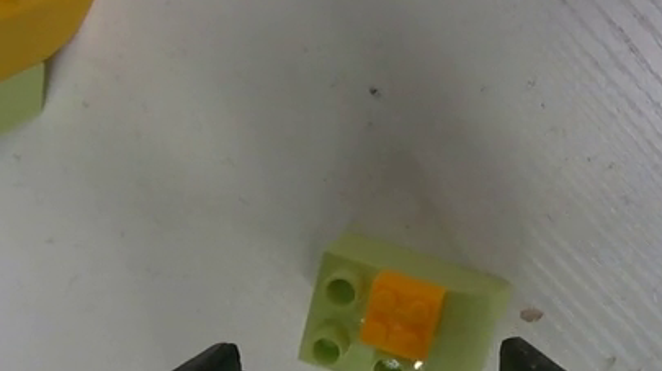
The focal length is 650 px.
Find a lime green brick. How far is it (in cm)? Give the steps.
Position in the image: (478, 298)
Endpoints: (315, 293), (490, 348)
Size in the image = sqrt((490 - 315)**2 + (348 - 293)**2) = 183 px
Actual size ~ 4.7 cm
Depth = focal length * actual size / size in the image = 650 * 4.7 / 183 = 16.7 cm
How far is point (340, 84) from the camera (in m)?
0.162
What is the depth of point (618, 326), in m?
0.168
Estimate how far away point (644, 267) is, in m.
0.162
